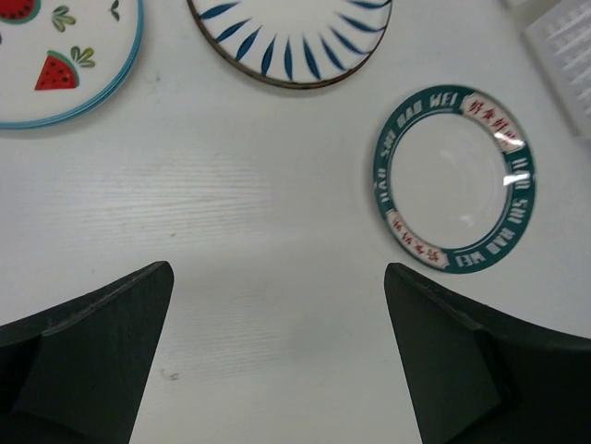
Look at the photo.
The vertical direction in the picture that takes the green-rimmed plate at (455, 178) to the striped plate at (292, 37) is up.
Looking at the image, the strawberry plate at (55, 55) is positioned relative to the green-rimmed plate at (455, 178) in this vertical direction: up.
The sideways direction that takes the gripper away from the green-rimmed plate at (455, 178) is left.
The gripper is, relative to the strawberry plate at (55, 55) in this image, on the right.
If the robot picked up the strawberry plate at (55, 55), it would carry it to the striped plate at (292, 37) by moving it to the right in the frame.
